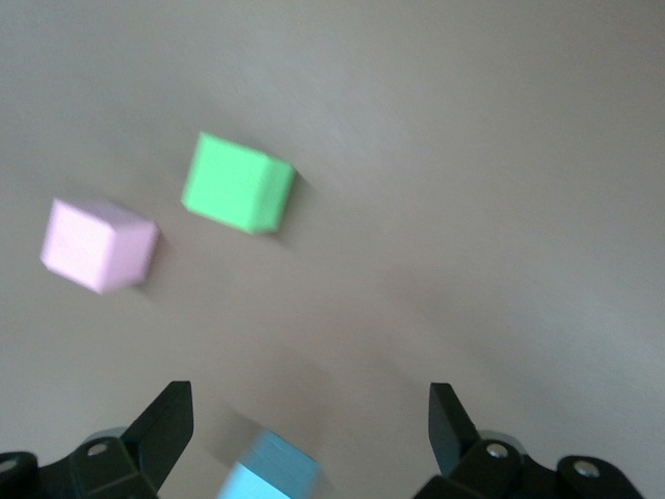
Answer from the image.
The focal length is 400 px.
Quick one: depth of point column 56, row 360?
17.6 inches

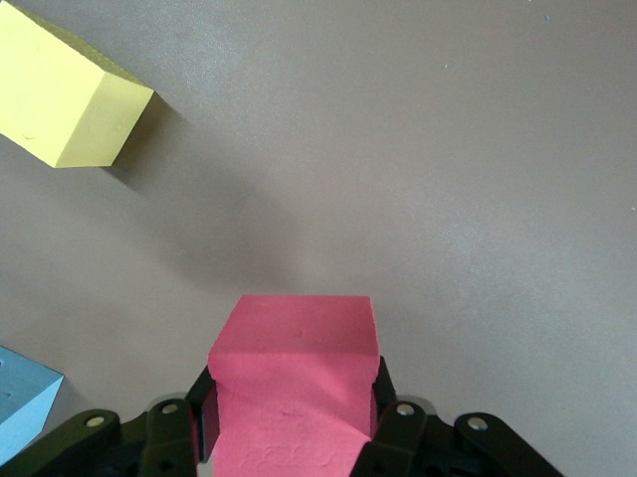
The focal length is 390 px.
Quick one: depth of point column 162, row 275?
11.3 inches

